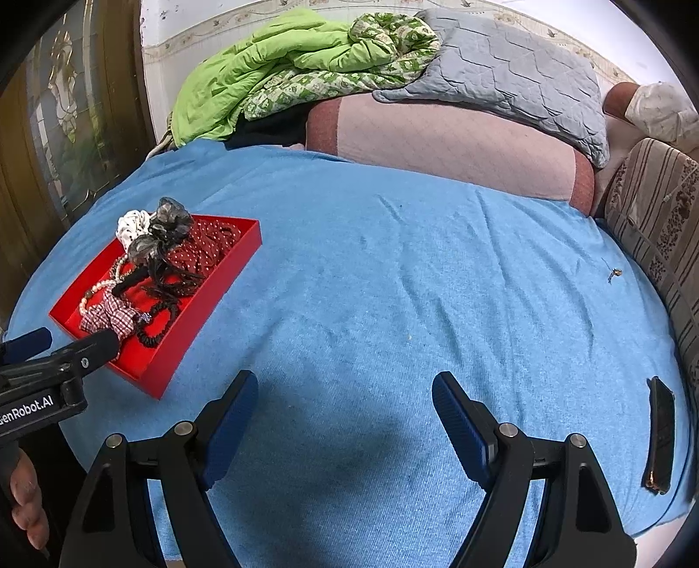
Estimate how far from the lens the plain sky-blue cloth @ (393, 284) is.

11.4 inches

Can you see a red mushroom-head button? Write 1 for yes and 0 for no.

0

